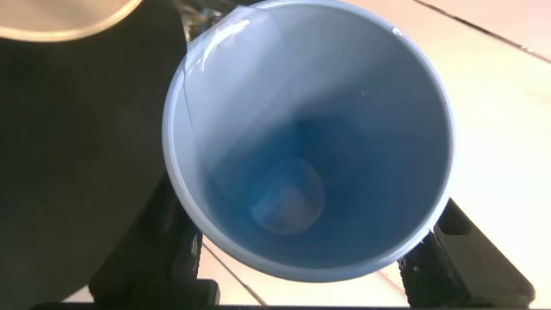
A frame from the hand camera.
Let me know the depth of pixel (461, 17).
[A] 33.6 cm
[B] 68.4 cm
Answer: [A]
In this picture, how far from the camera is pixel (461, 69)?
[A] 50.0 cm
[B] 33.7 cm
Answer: [B]
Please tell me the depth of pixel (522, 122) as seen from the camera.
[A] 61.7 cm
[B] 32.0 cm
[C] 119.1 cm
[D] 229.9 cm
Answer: [B]
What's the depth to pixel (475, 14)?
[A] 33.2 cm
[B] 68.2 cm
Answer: [A]
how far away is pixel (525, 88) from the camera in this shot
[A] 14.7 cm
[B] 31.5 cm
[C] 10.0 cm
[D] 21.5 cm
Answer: [B]
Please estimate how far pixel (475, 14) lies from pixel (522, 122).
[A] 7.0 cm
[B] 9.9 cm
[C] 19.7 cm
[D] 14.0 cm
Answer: [D]
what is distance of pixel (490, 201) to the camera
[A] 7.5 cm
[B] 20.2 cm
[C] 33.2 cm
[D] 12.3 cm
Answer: [C]
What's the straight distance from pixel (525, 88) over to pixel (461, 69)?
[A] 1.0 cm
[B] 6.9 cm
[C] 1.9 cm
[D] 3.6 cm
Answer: [B]
